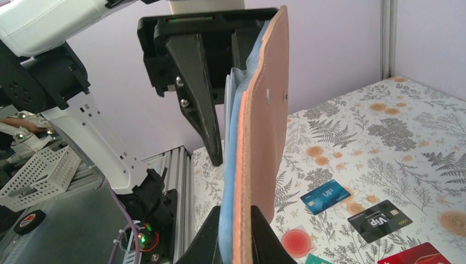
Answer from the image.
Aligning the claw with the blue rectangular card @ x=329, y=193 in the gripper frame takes 185 mm right and 245 mm down.
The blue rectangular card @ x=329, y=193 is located 440 mm from the end effector's fingertips.
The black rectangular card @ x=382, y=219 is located 417 mm from the end effector's fingertips.
